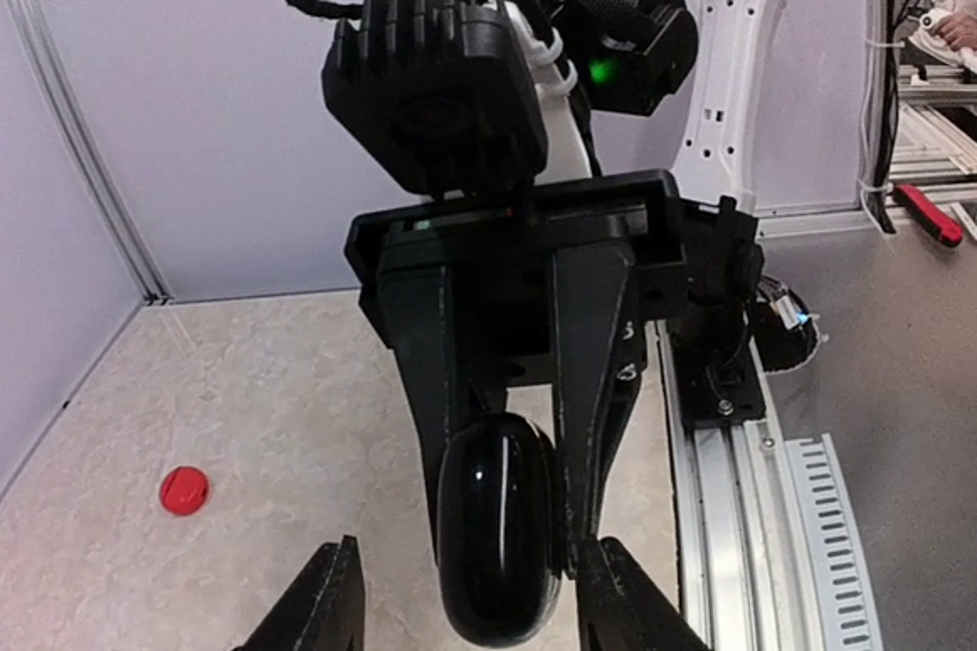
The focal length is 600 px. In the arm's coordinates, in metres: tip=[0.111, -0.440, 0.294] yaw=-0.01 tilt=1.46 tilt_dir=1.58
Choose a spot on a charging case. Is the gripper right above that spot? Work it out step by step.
Charging case: at (493, 549)
Spot straight below the gripper: (484, 602)
Gap right in the picture ≈ 0.003 m
Gap up in the picture ≈ 0.008 m
Picture right, in the arm's axes = (cos(yaw), sin(yaw)) = (cos(-0.01), sin(-0.01)) = (1.000, -0.010)
Picture up, in the arm's axes = (-sin(yaw), cos(yaw)) = (0.010, 1.000)
Move = gap right * picture right + gap up * picture up = 0.003 * (1.000, -0.010) + 0.008 * (0.010, 1.000) = (0.003, 0.008) m
New position = tip + move = (0.111, -0.440) + (0.003, 0.008) = (0.114, -0.432) m
Distance to move = sqrt(0.003^2 + 0.008^2) = 0.009 m
Lined up (within 0.02 m)? 0.009 < 0.02, so yes
